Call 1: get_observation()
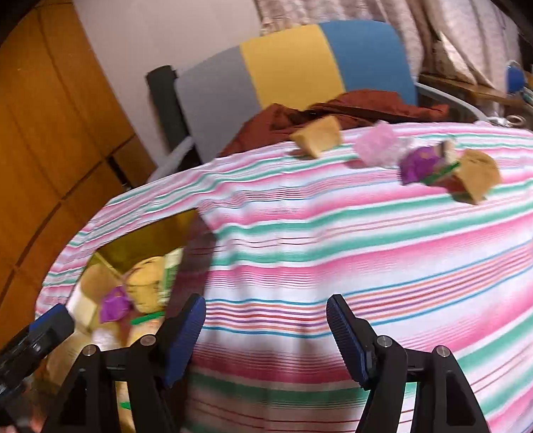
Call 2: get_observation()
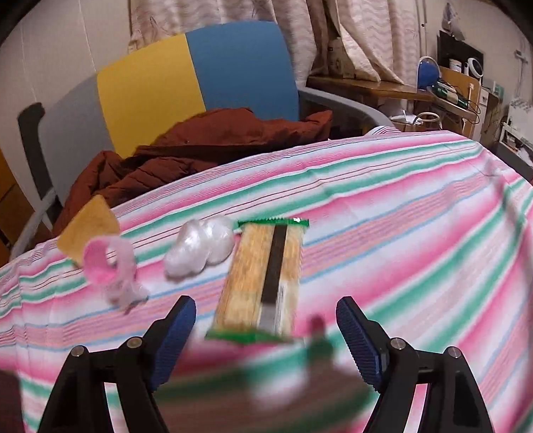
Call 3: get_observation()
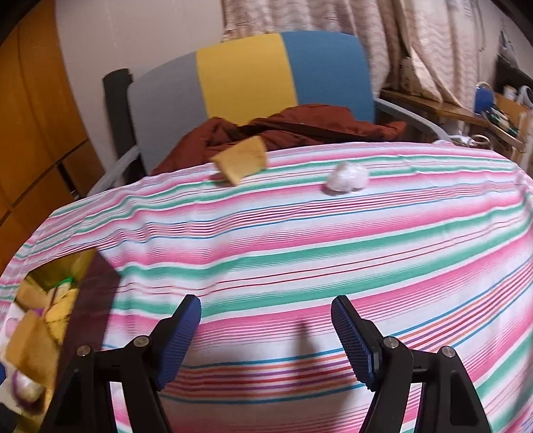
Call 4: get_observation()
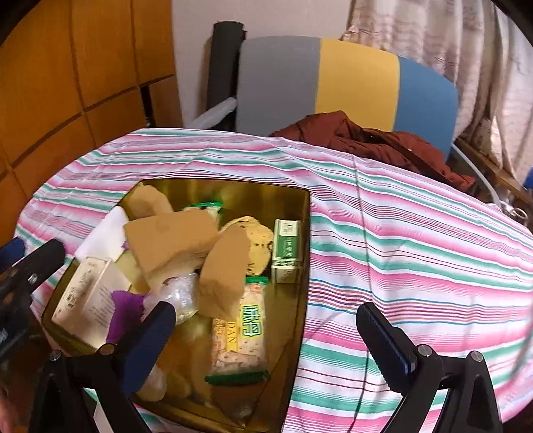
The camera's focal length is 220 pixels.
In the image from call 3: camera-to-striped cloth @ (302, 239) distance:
0.223 metres.
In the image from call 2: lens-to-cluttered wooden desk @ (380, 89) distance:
0.667 metres.
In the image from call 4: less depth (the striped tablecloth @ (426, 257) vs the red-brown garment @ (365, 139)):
The striped tablecloth.
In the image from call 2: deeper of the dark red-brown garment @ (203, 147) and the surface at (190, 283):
The dark red-brown garment @ (203, 147).
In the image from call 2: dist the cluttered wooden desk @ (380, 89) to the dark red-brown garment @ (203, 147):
0.736 metres.
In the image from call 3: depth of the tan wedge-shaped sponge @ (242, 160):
0.323 metres.
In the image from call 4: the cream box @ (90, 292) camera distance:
0.154 metres.
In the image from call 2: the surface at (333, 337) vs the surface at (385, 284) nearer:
The surface at (333, 337).
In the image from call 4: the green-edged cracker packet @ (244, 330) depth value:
0.169 metres.
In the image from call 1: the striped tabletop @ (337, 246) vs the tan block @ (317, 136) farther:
The tan block.
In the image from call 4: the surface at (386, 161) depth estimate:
0.555 metres.
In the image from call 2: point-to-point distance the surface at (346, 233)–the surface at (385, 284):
0.060 metres.
